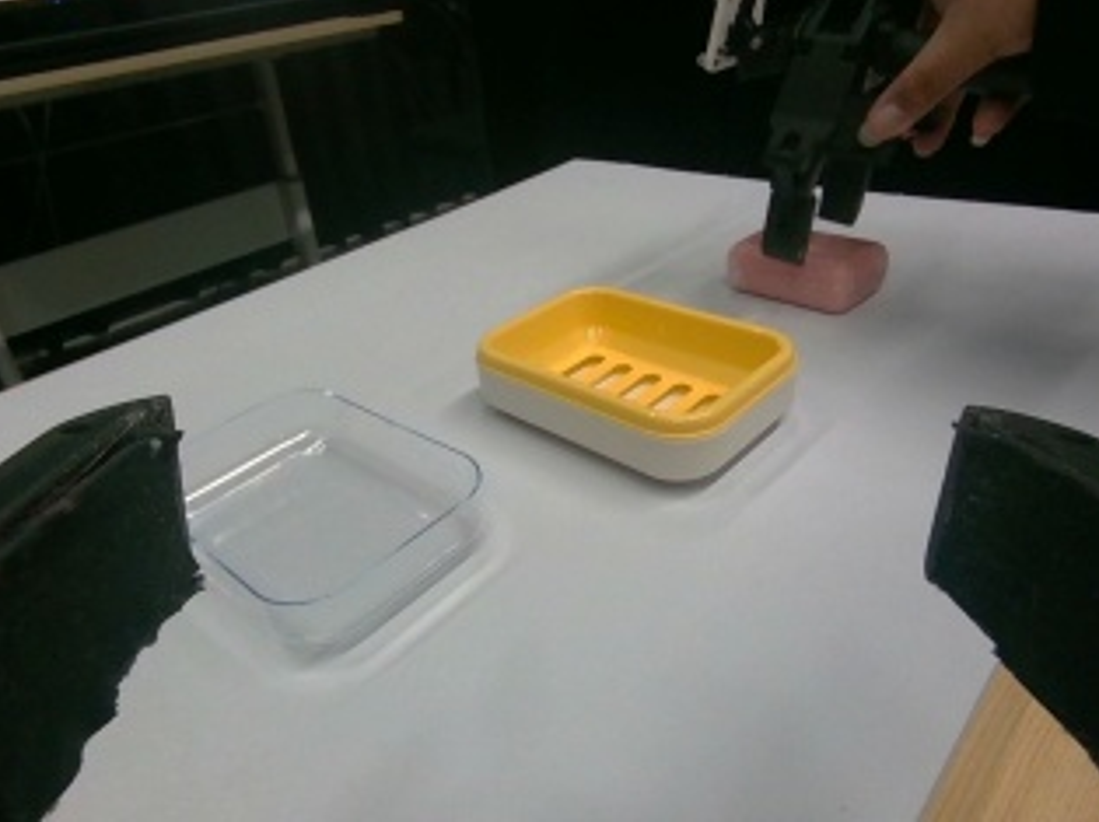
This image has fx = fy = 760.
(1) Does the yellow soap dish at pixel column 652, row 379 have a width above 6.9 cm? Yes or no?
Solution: yes
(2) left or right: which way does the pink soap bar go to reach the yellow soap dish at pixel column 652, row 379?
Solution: left
